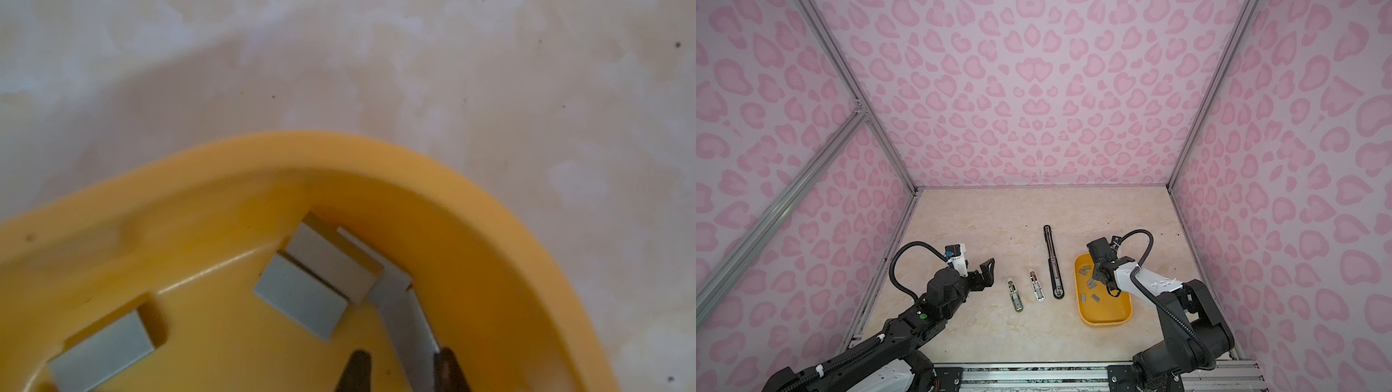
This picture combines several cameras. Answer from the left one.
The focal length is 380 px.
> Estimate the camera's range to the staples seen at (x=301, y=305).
About 11.0 centimetres
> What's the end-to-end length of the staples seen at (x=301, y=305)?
About 2.5 centimetres
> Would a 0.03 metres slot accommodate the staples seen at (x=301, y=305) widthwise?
Yes
